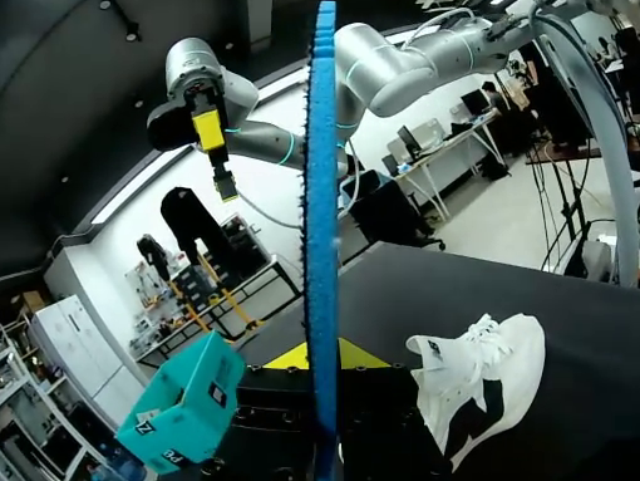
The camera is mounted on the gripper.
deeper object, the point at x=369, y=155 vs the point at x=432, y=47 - The point at x=369, y=155
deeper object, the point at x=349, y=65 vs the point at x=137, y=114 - The point at x=137, y=114
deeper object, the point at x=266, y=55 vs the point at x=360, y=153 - The point at x=360, y=153
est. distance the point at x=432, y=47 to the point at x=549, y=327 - 0.52 m
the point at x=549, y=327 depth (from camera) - 0.26 m
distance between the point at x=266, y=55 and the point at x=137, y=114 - 1.79 m
